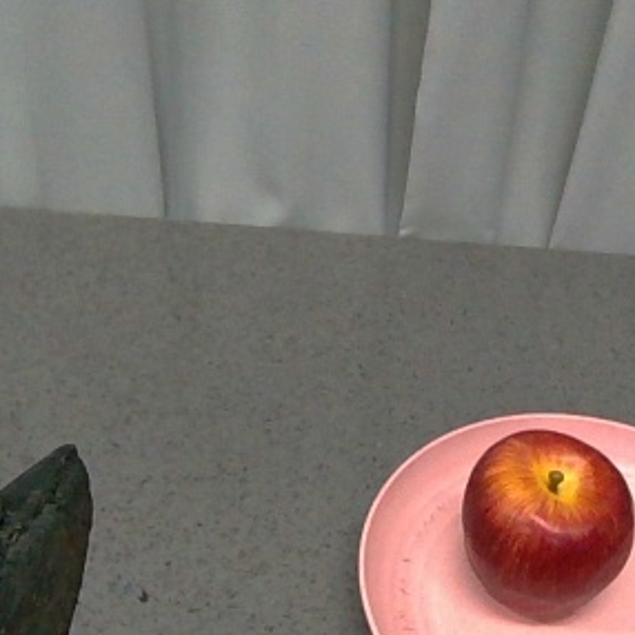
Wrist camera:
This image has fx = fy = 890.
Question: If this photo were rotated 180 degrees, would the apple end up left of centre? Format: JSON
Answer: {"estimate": "yes"}

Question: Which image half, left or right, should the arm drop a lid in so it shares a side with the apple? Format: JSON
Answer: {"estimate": "right"}

